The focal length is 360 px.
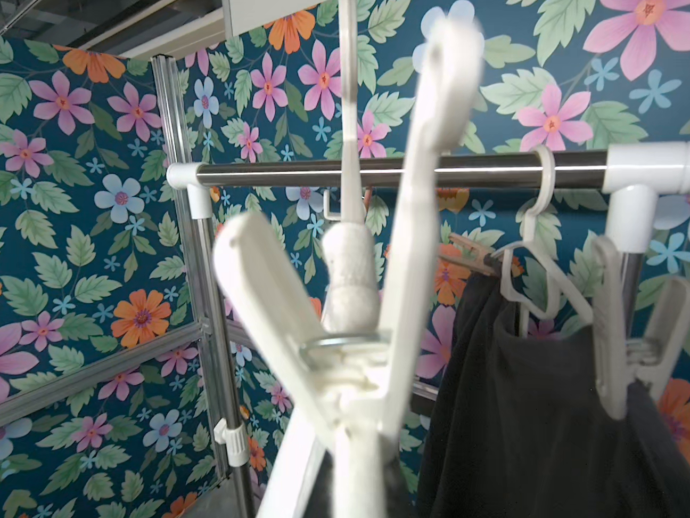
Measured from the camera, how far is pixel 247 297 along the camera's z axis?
69 mm

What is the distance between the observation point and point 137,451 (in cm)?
80.5

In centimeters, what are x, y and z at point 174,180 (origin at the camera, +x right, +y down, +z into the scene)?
(-19.1, -8.2, 40.5)

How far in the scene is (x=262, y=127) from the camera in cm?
63.5

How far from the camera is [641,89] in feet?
1.119

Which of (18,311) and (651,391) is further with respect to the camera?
(18,311)

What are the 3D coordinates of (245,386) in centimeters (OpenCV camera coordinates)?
(-23.6, 28.6, 86.4)

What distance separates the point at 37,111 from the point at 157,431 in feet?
2.145

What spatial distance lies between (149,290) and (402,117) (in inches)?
25.07

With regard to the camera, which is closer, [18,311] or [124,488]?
[18,311]

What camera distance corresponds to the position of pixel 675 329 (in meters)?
0.138

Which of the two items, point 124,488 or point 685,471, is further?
point 124,488

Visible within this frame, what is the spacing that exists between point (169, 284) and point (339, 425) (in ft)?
2.788

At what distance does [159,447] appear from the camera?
84.8 centimetres

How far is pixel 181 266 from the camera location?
844 millimetres

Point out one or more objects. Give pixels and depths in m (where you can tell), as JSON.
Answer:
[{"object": "grey clothespin", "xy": [608, 334], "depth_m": 0.155}, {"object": "rail", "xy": [274, 175]}, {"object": "black garment", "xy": [568, 446]}, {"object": "tan clothespin", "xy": [470, 254]}]

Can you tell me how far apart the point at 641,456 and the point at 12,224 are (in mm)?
821

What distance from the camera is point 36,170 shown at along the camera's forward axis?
2.022ft
